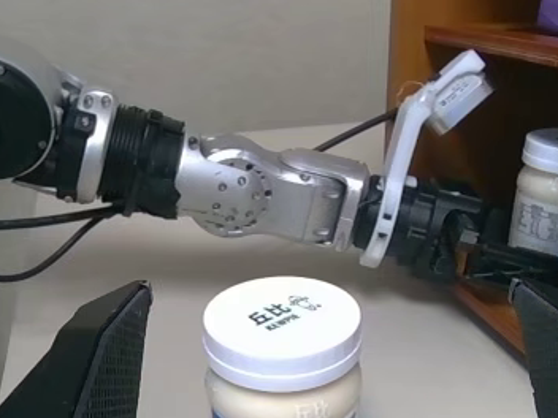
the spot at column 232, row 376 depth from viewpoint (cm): 20
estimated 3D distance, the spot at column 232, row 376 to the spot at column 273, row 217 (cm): 16
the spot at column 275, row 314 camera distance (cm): 21
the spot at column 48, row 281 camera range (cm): 41
